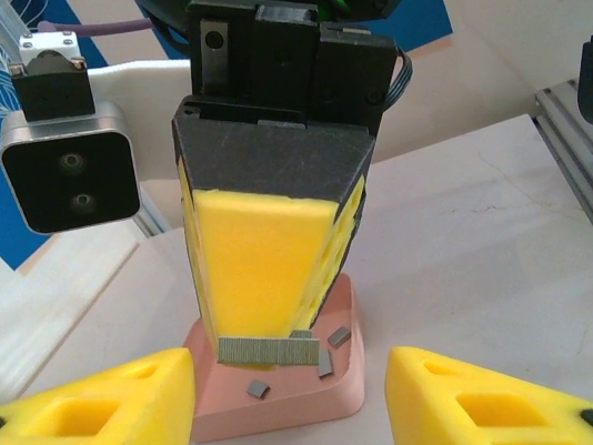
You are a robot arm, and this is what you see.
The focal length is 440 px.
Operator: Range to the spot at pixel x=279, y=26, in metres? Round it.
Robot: Looks like 0.13 metres.
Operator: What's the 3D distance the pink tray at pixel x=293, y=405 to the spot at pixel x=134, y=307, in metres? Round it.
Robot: Looks like 0.41 metres.
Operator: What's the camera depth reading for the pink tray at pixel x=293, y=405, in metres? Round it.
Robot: 0.33 metres from the camera.
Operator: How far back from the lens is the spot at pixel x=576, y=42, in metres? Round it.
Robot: I'd estimate 0.58 metres.
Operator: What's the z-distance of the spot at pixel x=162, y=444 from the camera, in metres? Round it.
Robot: Roughly 0.07 metres from the viewpoint.
